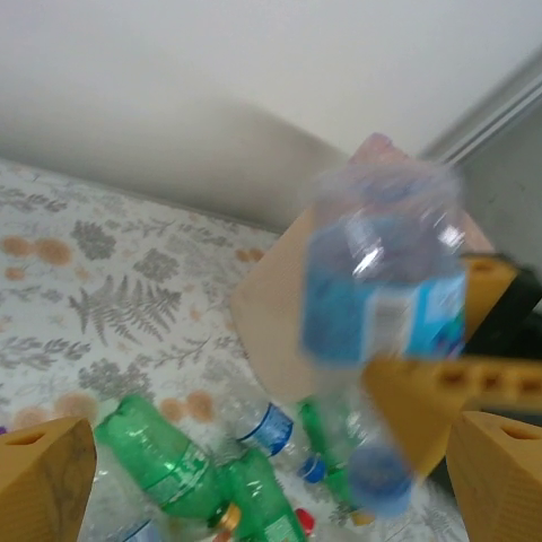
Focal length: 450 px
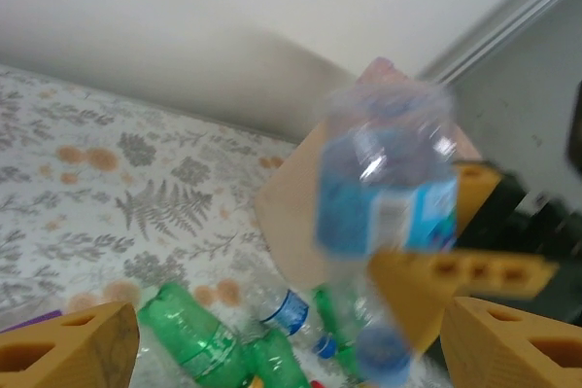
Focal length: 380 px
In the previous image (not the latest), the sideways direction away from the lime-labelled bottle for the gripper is right.
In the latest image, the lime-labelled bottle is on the left.
